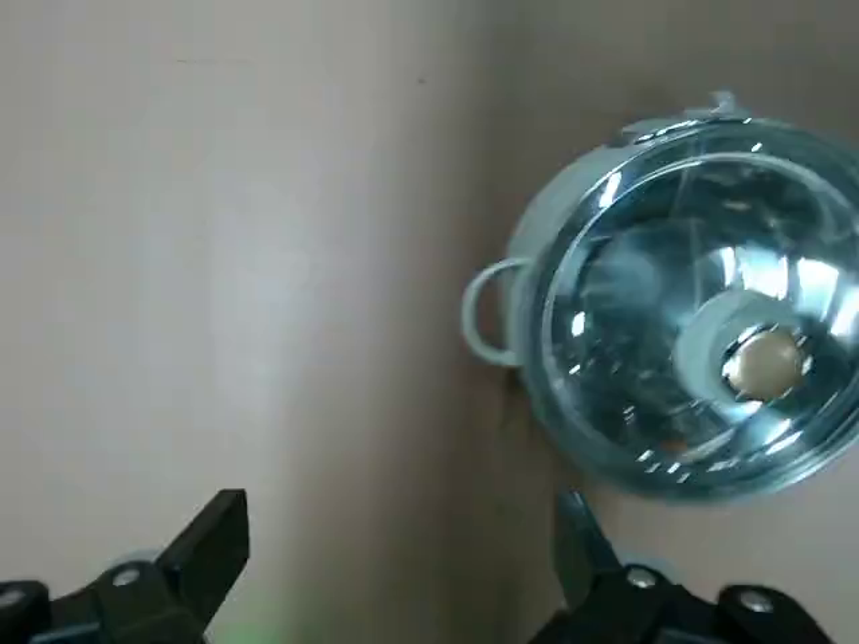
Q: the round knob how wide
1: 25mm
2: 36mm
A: 2: 36mm
